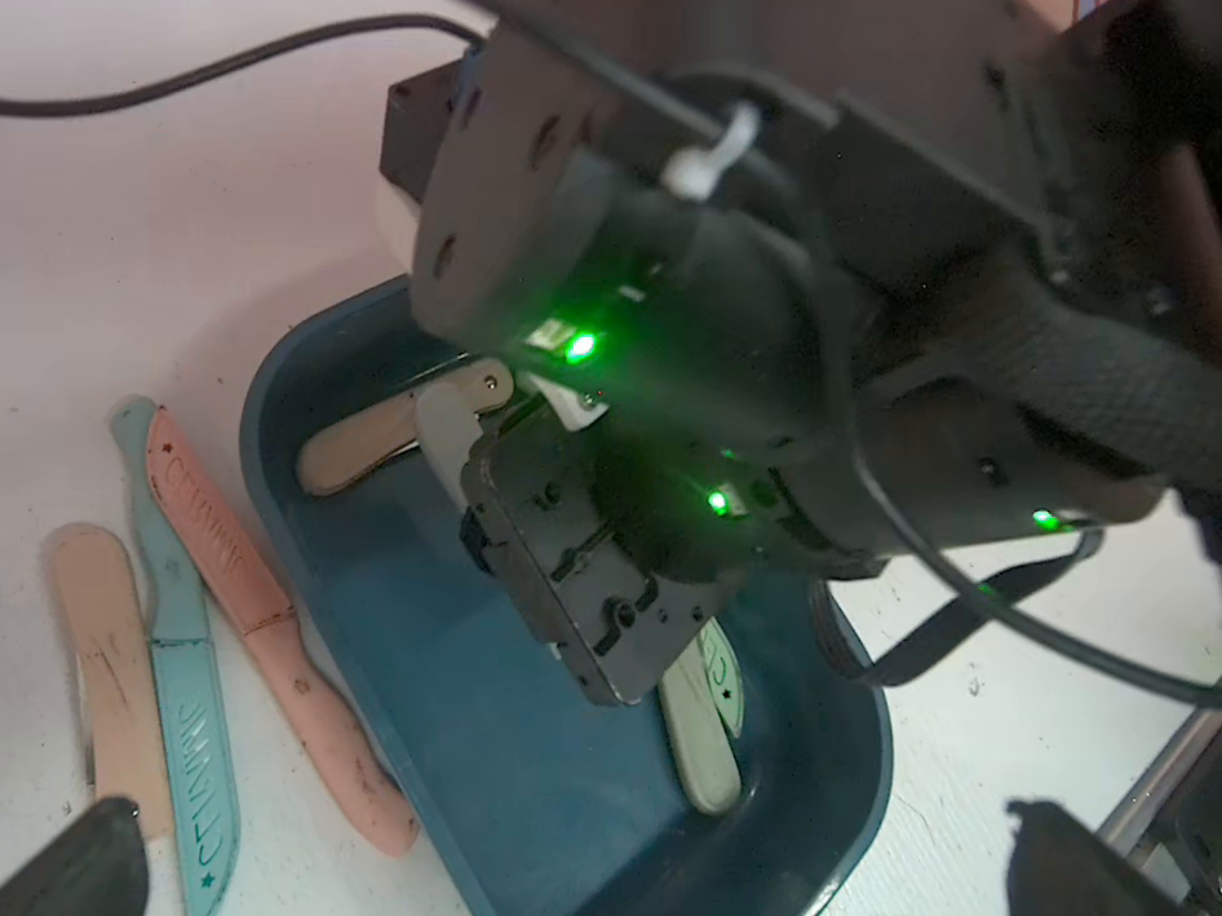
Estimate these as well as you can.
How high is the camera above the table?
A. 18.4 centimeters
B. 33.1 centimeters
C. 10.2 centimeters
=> B
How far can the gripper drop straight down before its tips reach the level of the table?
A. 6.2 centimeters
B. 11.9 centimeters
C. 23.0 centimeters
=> C
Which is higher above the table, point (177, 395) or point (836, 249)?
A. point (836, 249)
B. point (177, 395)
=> A
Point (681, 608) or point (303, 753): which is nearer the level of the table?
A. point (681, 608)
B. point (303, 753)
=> B
